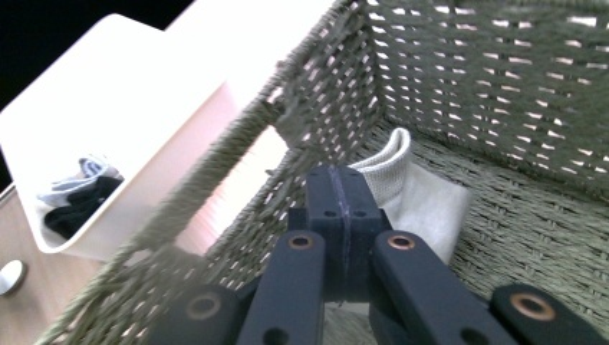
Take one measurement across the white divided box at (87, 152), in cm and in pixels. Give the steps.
Physical span: about 19.9 cm
Edges: (26, 214), (192, 47)
Span in the image = sqrt((192 - 26)^2 + (214 - 47)^2) = 235 px
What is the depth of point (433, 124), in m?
0.227
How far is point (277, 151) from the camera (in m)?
0.290
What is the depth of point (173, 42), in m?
0.319
